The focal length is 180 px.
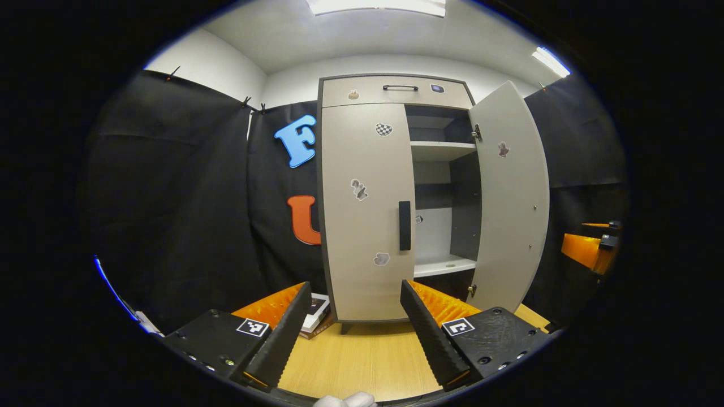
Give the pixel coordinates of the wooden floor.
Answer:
(362,356)

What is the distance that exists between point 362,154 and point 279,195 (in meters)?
0.62

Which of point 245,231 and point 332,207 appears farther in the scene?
point 245,231

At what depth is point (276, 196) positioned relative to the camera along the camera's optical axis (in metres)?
0.89

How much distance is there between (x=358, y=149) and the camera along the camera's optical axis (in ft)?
1.48

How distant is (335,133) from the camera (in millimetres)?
449

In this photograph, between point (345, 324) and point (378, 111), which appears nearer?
point (378, 111)

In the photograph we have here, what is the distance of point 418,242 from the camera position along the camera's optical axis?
766 mm

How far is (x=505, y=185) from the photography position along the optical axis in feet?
1.14

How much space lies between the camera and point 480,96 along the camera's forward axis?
911mm

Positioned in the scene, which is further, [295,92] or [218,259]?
[295,92]

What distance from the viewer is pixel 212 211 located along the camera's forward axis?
62.4 cm

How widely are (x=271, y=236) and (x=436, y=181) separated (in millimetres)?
884

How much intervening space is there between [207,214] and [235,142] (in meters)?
0.45

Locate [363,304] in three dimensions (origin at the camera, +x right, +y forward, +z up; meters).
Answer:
(0.009, 0.481, -0.343)

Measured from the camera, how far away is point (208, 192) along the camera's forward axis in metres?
0.60

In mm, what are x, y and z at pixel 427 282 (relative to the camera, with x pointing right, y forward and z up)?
(251, 584, -321)

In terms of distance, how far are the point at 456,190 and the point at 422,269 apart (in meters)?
0.39
